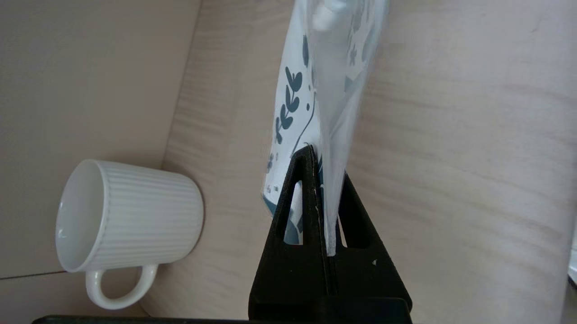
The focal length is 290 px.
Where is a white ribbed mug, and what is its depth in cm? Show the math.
Pixel: (131, 209)
Edges: (56, 226), (191, 249)
Size in pixels = sqrt((191 - 56)^2 + (249 - 226)^2) = 137 px
True size ≈ 12.3 cm
Distance from the camera = focal length * true size / size in pixels = 290 * 12.3 / 137 = 26.0 cm
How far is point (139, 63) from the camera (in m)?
0.329
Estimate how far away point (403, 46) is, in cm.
20.7
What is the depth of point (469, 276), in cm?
16.4
